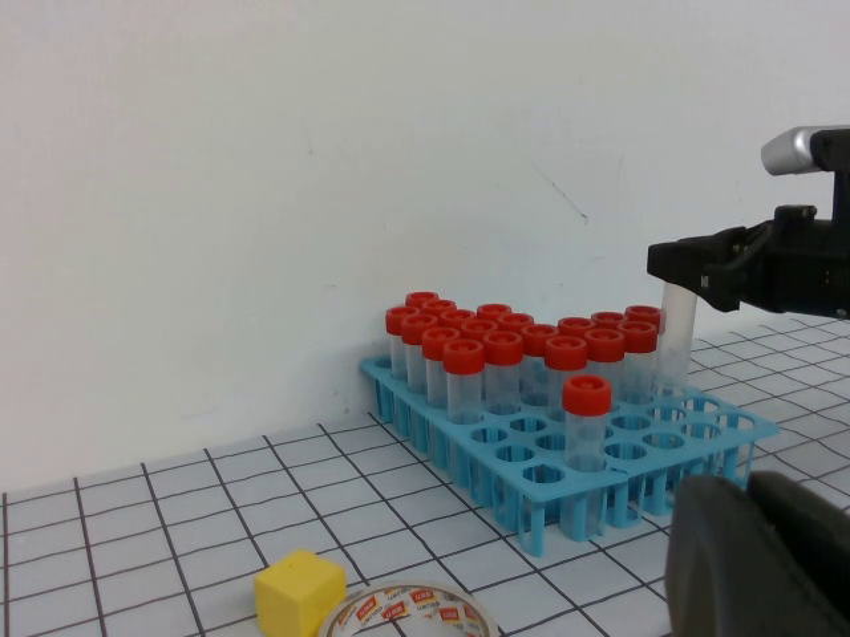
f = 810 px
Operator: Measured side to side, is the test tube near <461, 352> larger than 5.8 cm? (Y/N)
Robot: N
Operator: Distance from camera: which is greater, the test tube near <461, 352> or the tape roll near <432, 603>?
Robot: The test tube is deeper.
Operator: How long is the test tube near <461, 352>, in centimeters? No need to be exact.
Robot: It comes to about 6 cm.
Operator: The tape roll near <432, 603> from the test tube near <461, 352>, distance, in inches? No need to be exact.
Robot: Approximately 7 in.
